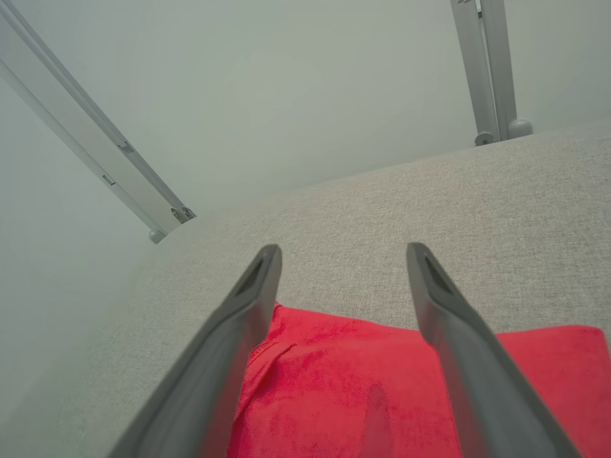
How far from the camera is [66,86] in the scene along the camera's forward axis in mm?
870

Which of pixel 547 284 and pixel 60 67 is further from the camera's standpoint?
pixel 60 67

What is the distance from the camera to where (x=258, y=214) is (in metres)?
0.462

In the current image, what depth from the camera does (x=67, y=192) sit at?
0.873m

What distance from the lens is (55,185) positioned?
852 mm

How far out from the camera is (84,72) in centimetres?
82.4

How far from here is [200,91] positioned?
711 millimetres

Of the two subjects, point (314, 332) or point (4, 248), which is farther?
point (4, 248)

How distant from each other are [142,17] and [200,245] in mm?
508

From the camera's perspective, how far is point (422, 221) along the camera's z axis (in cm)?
27.5

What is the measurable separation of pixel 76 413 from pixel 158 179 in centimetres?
83.0

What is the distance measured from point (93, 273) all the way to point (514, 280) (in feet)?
3.331

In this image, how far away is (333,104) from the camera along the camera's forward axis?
601 mm

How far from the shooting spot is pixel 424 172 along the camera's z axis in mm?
338

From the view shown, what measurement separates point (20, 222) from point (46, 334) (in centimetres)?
27.8

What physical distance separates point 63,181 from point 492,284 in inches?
40.70

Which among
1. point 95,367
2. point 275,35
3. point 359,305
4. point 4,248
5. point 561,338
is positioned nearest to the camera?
point 561,338

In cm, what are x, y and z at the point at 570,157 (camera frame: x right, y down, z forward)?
(22.9, -6.2, 24.8)

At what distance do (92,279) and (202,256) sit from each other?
0.643 metres

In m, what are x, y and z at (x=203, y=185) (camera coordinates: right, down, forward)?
(-0.303, -0.131, 0.966)

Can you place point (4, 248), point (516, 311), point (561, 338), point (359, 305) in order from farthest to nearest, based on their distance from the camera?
point (4, 248) > point (359, 305) > point (516, 311) > point (561, 338)

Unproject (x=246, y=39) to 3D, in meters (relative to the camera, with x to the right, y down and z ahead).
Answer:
(-0.108, -0.350, 0.579)
